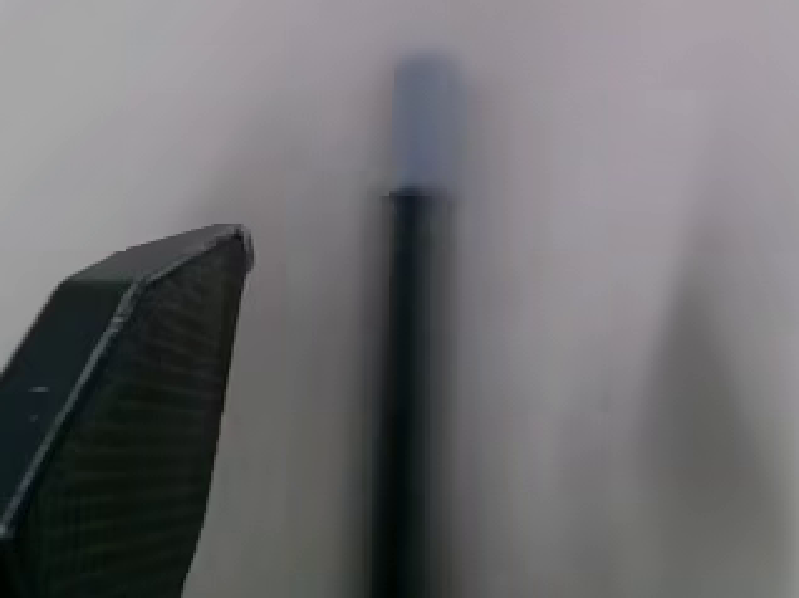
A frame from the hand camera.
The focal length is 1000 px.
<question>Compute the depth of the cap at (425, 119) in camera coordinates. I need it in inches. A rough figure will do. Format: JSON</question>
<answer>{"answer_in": 6}</answer>
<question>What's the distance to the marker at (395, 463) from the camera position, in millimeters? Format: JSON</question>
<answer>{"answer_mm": 123}</answer>
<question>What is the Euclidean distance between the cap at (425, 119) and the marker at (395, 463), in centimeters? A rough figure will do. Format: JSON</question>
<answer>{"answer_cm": 6}</answer>
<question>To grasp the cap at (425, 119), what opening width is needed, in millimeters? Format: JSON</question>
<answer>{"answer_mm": 11}</answer>
